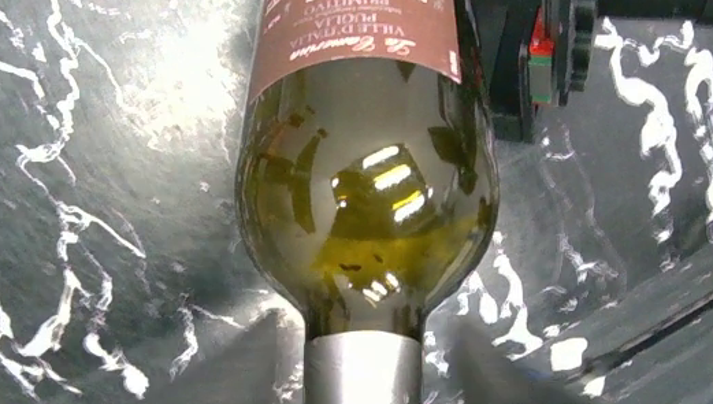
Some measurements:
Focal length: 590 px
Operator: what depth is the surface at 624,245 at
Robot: Approx. 33.9 centimeters.
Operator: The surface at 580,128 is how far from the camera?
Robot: Approx. 32.9 centimeters.
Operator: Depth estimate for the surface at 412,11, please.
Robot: Approx. 15.6 centimeters.
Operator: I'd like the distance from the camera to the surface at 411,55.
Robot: Approx. 14.7 centimeters.
